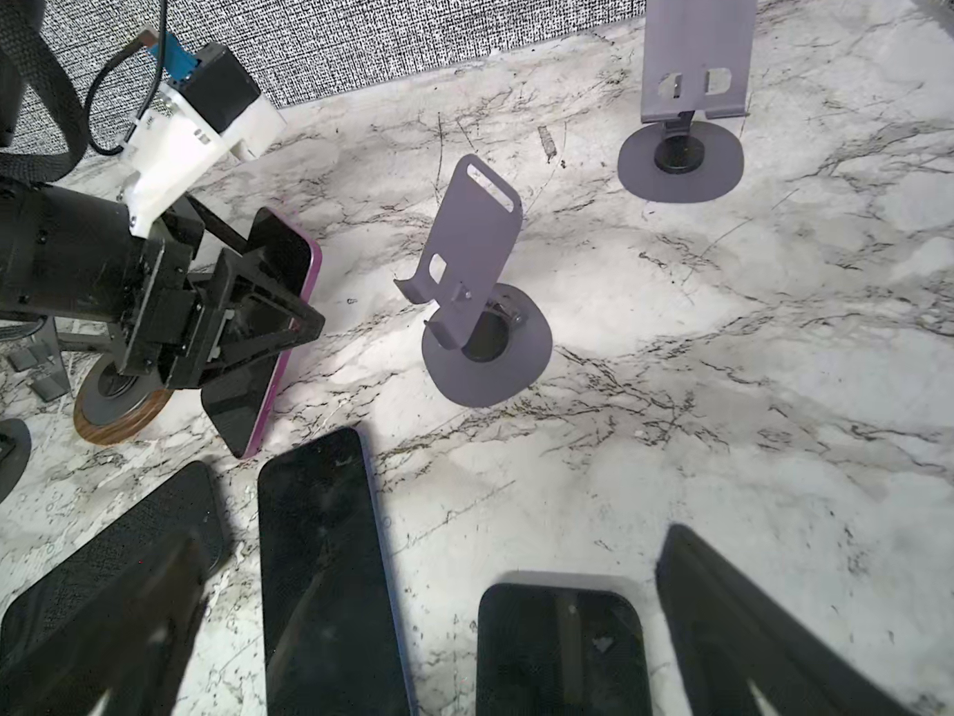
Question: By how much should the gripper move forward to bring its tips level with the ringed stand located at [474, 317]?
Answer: The ringed stand located at [474, 317]: 15.0 cm.

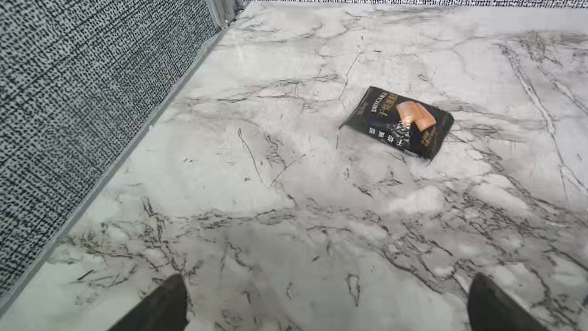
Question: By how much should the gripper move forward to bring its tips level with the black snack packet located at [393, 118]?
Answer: The black snack packet located at [393, 118]: 13.7 cm.

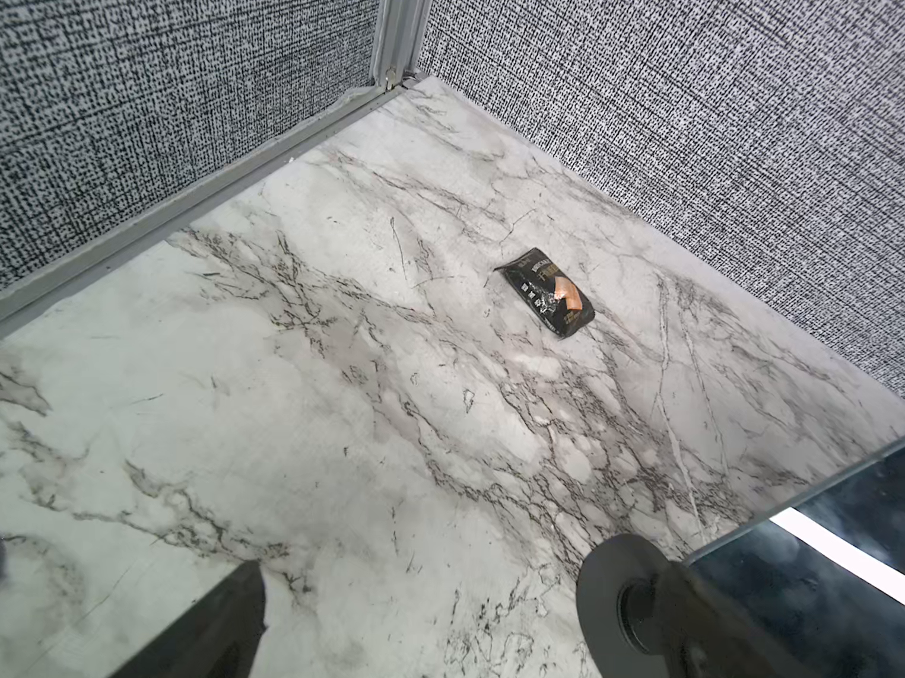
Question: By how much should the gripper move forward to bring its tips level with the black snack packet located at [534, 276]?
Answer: The black snack packet located at [534, 276]: 24.1 cm.

